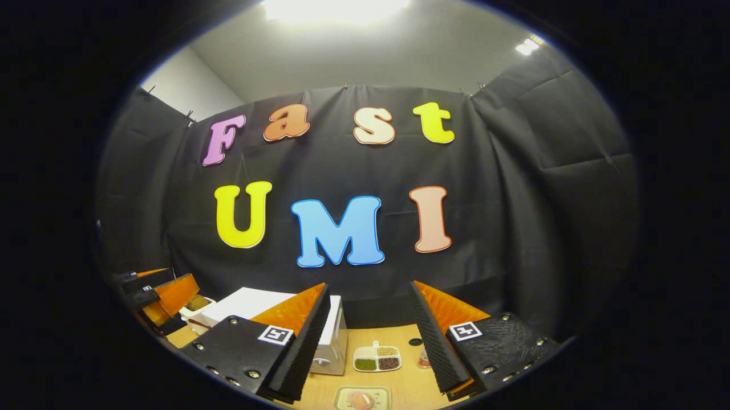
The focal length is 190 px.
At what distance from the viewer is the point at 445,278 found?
0.60 metres

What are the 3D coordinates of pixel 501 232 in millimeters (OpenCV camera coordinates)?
(541, 104, 576)

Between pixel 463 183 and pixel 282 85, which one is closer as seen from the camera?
pixel 463 183

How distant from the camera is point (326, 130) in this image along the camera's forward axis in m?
0.63

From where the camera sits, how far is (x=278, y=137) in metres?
0.61

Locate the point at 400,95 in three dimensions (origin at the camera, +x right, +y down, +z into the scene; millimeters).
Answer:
(160, -594, 678)

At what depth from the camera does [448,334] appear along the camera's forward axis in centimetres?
6.3

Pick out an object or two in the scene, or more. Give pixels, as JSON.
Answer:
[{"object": "worktop", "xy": [408, 387]}, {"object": "divided tray", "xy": [377, 360]}, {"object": "food dish", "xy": [362, 398]}]

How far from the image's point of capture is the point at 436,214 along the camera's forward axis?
2.063 ft

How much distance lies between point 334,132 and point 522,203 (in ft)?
2.52

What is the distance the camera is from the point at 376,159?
0.64 m

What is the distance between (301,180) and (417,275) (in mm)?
570

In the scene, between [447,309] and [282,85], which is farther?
[282,85]

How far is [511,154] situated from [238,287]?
124.1 cm

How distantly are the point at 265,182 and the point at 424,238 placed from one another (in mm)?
622

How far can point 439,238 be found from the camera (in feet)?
2.04

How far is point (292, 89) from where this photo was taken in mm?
1592

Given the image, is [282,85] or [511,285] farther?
[282,85]
